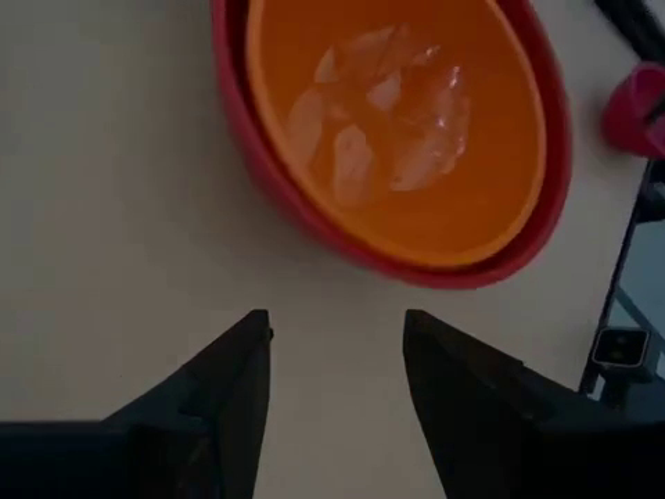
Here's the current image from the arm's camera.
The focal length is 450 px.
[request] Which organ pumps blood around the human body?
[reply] The heart
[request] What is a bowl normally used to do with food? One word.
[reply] Hold
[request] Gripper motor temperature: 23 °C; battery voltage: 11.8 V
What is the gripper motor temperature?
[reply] The gripper motor temperature is 23 °C.
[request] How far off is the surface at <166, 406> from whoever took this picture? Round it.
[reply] About 0.06 metres
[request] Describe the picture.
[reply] A dim view past two dark gripper fingers shows nested round containers on a pale surface, with a small pink item at the right edge.
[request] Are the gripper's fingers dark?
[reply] Yes, they are dark.
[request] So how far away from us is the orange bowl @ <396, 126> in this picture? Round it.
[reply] About 0.32 metres
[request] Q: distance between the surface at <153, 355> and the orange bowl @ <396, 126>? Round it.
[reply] About 0.22 metres
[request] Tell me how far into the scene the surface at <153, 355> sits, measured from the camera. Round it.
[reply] About 0.27 metres
